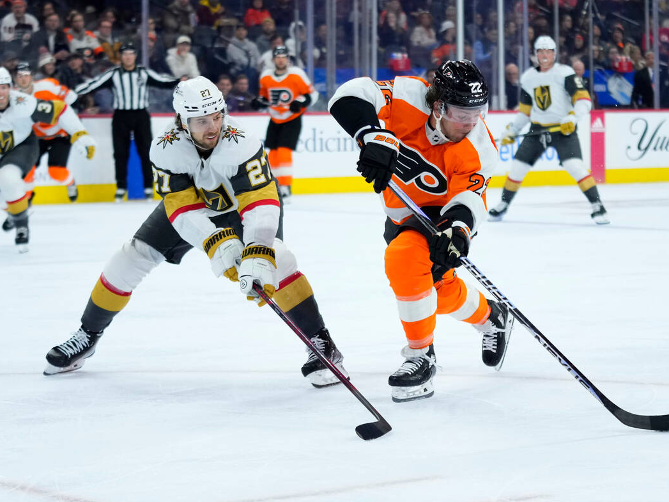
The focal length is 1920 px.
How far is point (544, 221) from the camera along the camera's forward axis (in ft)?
46.2

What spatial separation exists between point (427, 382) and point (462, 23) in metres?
16.2

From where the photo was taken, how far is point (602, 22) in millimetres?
23027

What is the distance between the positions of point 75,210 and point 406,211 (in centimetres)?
1121

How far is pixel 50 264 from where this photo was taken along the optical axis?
1042 centimetres

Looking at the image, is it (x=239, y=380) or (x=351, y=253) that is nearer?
(x=239, y=380)

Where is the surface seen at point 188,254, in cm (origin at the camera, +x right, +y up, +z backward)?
(-84, -2, -1105)

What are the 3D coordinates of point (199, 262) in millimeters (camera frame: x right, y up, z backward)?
(-731, -62, -10377)

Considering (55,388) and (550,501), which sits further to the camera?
(55,388)

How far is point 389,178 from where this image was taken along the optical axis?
16.3ft

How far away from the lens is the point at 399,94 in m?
5.50

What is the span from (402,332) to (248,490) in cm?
317

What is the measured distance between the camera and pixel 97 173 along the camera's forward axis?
18005 millimetres

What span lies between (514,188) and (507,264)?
13.7 ft

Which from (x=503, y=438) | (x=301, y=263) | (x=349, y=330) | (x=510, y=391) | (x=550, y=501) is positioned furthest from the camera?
(x=301, y=263)

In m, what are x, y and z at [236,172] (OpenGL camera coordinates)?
(-0.27, 0.21, -5.21)

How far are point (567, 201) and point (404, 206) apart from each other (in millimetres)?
12020

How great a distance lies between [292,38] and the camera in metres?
20.0

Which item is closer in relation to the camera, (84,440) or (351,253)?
(84,440)

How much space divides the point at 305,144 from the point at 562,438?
49.8ft

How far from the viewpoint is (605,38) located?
75.6ft

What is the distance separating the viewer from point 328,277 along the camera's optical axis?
30.4 ft

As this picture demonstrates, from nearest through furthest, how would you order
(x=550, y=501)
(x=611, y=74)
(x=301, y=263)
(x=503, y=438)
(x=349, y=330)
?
(x=550, y=501) → (x=503, y=438) → (x=349, y=330) → (x=301, y=263) → (x=611, y=74)
